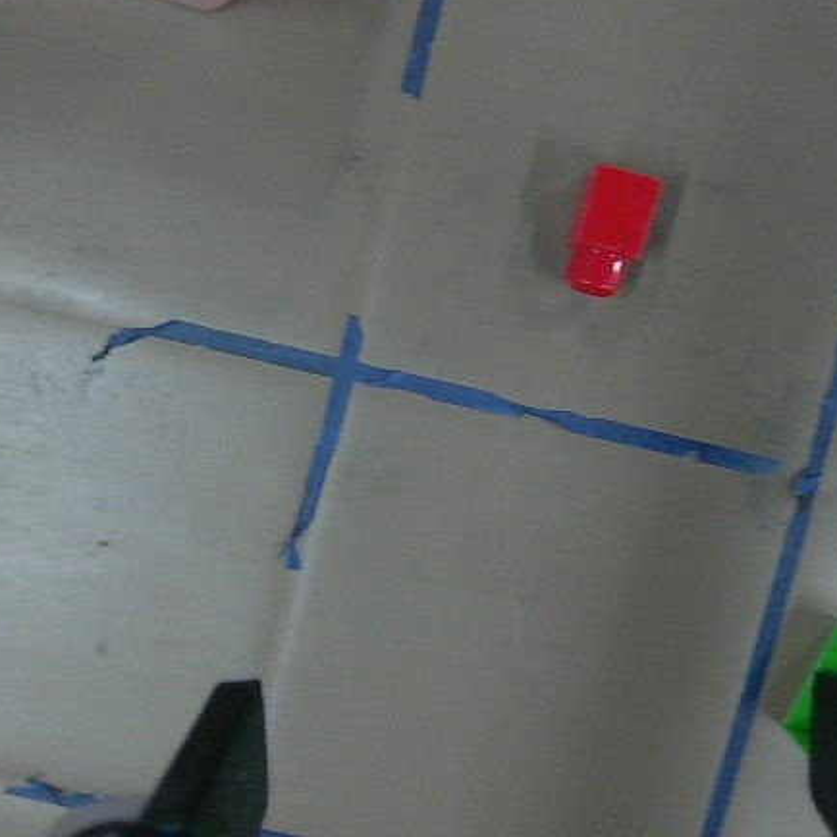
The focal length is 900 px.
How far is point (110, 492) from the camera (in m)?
0.44
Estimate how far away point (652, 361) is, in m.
0.44
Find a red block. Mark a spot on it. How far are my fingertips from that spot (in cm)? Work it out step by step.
Where the fingertips would meet: at (532, 697), depth ~ 16.0 cm
Red block: at (623, 199), depth ~ 40.3 cm
Ahead = object depth - fingertip depth = 40.3 - 16.0 = 24.3 cm
Right of the fingertips ~ 5.9 cm
Down from the fingertips ~ -13.6 cm
Distance = sqrt(ahead**2 + right**2 + down**2) = sqrt(24.3**2 + 5.9**2 + (-13.6)**2) = 28.5 cm
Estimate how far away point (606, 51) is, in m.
0.43
